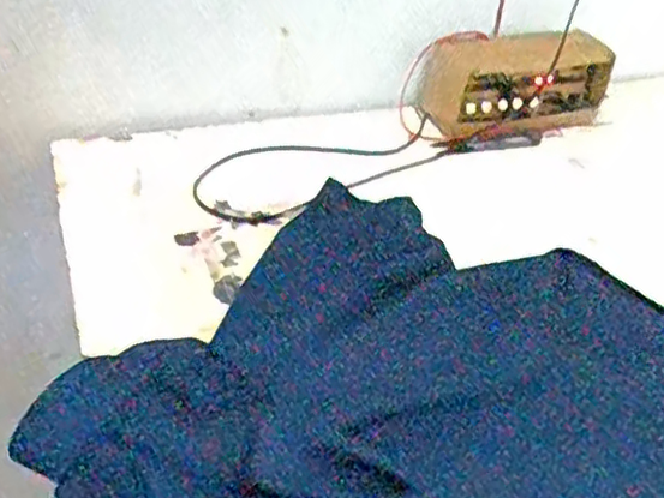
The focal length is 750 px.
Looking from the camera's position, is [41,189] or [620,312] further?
[41,189]

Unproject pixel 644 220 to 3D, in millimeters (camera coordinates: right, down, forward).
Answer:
(286, -26, 690)

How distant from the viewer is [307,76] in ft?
2.508

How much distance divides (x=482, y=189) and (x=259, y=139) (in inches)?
8.22

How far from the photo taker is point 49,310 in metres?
0.685

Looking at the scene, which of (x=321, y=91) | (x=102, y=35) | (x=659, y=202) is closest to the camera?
(x=102, y=35)

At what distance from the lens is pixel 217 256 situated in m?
0.579

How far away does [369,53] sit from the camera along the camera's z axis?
77.5 centimetres

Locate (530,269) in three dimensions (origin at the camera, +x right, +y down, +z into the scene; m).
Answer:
(0.142, 0.015, 0.537)

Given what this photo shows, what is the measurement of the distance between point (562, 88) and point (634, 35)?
0.862 ft

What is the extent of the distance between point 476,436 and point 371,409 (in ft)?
0.207

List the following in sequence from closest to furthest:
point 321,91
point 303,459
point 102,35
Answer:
point 303,459
point 102,35
point 321,91

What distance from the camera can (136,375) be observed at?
1.453 ft

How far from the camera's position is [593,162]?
741 millimetres

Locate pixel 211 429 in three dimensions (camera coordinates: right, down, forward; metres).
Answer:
(-0.069, 0.103, 0.428)

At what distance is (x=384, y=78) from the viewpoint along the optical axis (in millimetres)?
799

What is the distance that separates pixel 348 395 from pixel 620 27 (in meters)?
0.700

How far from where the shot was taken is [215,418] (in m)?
0.432

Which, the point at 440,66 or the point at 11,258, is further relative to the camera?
the point at 440,66

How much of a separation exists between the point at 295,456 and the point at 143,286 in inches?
7.04

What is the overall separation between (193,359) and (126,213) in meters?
0.182

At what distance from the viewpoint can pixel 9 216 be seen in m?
0.570

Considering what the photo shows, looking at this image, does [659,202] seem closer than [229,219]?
No
